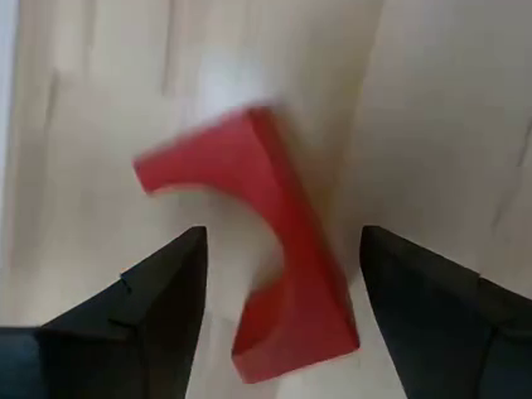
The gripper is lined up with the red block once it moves 1 mm right and 8 mm down.
